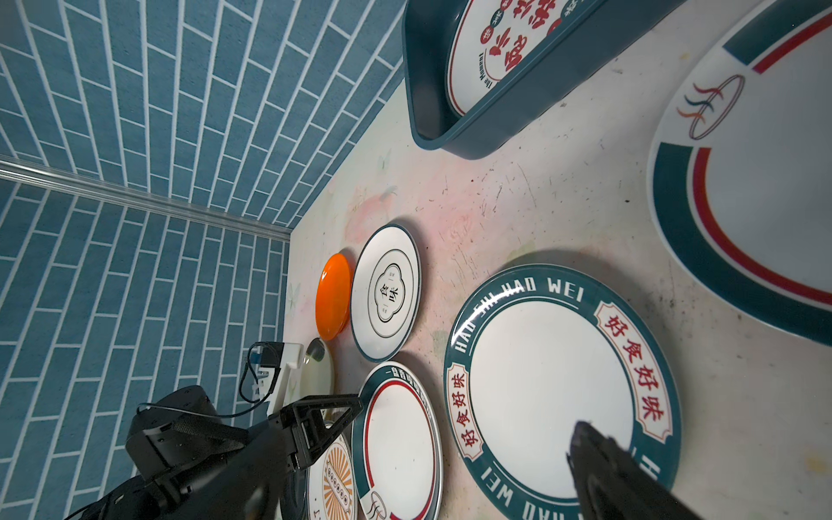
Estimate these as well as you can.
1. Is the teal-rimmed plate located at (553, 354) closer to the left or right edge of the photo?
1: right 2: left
1
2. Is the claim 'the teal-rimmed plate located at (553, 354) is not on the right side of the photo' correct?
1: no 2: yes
1
